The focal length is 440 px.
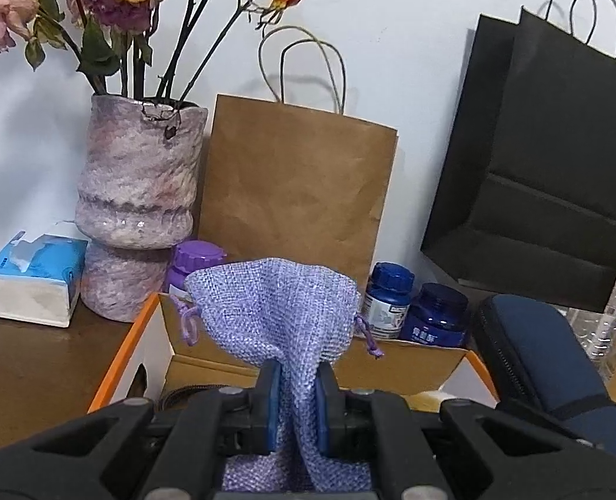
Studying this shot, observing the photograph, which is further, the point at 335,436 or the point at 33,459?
the point at 335,436

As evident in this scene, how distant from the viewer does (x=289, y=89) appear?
497mm

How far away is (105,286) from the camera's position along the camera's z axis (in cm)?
43.4

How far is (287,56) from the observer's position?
0.48 m

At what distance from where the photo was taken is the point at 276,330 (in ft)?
0.52

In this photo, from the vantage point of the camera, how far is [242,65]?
0.48 metres

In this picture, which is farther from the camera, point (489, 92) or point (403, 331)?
point (403, 331)

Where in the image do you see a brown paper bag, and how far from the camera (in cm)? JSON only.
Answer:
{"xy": [295, 189], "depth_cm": 46.2}

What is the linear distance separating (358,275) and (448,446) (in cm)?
41.8

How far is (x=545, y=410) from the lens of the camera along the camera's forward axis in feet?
0.47

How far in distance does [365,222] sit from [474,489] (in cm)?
42.6

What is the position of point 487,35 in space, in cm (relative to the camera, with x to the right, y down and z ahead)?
(21.6, -25.9, 45.3)

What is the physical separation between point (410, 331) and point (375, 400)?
0.47 m

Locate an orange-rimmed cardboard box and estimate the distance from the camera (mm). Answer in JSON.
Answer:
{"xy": [125, 359], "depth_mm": 285}

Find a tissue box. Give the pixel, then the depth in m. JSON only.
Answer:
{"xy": [30, 283], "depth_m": 0.378}

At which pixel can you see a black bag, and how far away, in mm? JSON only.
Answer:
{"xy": [554, 165], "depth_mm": 442}

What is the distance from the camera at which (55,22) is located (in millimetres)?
309

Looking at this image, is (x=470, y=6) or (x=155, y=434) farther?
(x=470, y=6)

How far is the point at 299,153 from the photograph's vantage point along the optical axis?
453mm

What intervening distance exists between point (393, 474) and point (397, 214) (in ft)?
1.69

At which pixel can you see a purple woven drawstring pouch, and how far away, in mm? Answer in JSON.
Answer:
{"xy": [272, 306], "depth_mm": 164}

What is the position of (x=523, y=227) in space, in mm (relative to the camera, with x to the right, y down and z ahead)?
(244, -27, 456)
